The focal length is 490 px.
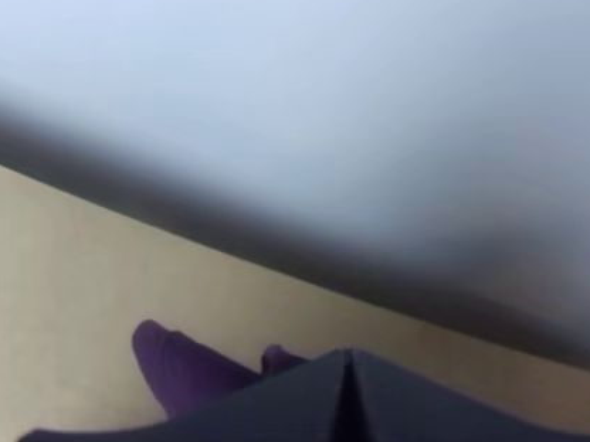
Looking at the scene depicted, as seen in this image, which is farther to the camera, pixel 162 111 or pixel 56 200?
pixel 162 111

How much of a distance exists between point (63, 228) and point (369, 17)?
281 mm

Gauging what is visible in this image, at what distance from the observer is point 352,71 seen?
1.276ft

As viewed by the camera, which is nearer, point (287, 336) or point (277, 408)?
point (277, 408)

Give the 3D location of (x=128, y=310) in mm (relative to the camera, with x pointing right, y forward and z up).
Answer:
(-122, 337, -64)

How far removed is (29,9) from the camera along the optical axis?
1.173 ft

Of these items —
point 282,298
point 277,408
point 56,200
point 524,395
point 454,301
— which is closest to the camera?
point 277,408

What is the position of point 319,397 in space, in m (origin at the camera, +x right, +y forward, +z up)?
(0.003, 0.071, -0.027)

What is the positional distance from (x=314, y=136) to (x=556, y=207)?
28.1 centimetres

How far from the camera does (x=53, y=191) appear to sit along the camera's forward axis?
35.3 cm

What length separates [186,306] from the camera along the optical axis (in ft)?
1.186

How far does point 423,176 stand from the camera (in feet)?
1.558

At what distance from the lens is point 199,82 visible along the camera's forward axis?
1.355ft

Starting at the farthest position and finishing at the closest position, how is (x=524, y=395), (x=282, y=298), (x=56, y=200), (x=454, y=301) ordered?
(x=454, y=301)
(x=524, y=395)
(x=282, y=298)
(x=56, y=200)

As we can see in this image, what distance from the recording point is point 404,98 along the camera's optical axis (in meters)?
0.404

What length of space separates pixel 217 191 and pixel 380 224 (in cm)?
18.3

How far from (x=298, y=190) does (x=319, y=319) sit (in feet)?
0.501

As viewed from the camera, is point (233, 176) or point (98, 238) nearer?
point (98, 238)

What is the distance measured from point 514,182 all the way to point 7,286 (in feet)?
1.526

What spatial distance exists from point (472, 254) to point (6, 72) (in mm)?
562

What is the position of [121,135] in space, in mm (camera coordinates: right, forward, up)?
(-176, 467, 86)

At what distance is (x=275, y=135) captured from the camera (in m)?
0.453

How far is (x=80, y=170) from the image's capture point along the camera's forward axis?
1.678ft
